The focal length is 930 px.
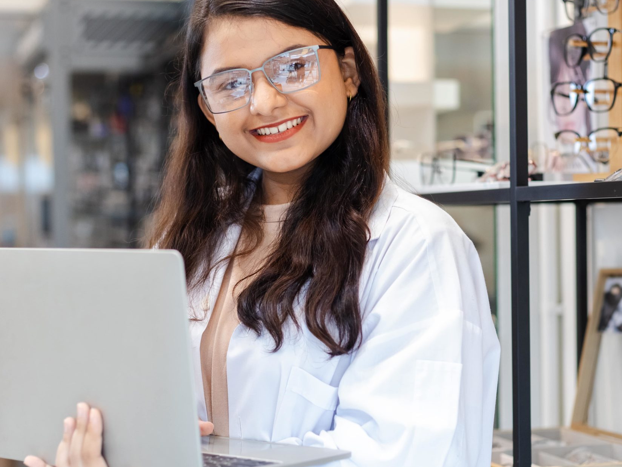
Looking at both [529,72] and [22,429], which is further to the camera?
[529,72]

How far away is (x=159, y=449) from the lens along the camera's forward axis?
103 cm

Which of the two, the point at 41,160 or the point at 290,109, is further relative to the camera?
the point at 41,160

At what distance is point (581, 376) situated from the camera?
6.45 feet

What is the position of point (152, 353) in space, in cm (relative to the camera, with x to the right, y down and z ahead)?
(-17, 13, 103)

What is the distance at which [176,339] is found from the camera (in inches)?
39.6

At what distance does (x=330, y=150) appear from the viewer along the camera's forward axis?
142cm

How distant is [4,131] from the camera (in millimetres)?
5165

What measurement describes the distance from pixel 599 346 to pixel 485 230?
524mm

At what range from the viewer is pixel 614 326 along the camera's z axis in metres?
1.90

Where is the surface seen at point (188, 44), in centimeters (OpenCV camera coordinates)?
(-18, -29, 143)

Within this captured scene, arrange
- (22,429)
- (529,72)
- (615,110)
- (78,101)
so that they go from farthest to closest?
1. (78,101)
2. (529,72)
3. (615,110)
4. (22,429)

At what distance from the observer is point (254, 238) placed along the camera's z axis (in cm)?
144

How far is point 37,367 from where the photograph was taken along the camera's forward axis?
116cm

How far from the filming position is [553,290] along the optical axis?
227cm

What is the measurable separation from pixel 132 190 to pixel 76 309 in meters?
3.62

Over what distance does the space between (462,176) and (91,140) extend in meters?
2.87

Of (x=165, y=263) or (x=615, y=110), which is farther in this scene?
(x=615, y=110)

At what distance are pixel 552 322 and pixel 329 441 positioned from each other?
1.23 meters

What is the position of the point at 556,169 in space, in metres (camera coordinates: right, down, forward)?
(0.50, -0.13, 1.87)

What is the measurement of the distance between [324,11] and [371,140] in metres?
0.20

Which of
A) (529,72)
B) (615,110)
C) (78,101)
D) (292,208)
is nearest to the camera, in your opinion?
(292,208)

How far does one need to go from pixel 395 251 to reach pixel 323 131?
0.22 meters
